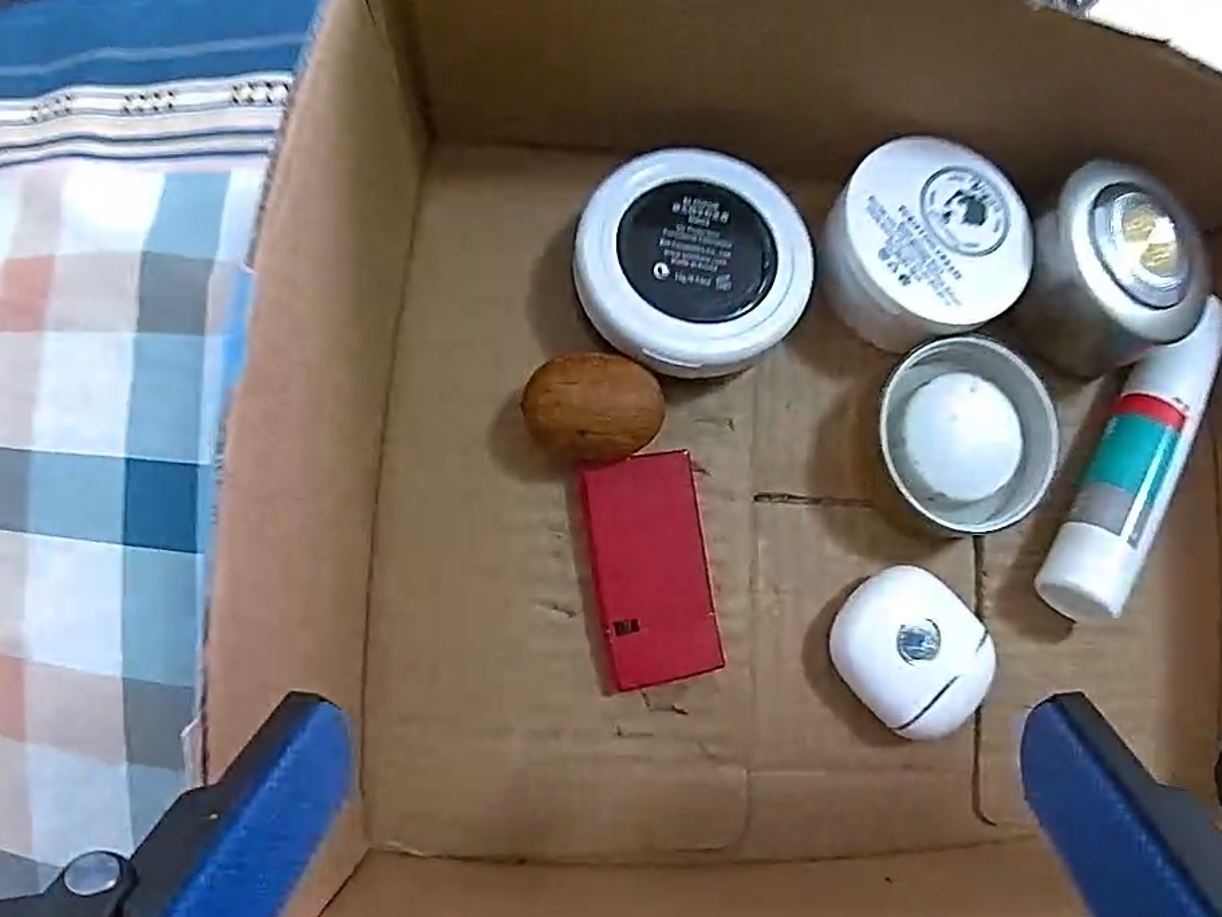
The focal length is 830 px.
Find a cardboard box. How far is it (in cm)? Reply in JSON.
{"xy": [559, 868], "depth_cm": 22.7}
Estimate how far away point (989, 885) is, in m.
0.210
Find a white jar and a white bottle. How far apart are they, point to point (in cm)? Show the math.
White jar: at (693, 262), depth ≈ 24.1 cm
White bottle: at (1095, 559), depth ≈ 24.5 cm
Offset in the image plane ≈ 16.1 cm
Depth offset = 24.5 - 24.1 = 0.4 cm
Total distance = √(offset in the image plane² + depth offset²) = √(16.1² + 0.4²) = 16.1 cm
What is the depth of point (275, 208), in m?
0.147
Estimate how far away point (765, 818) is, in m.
0.241
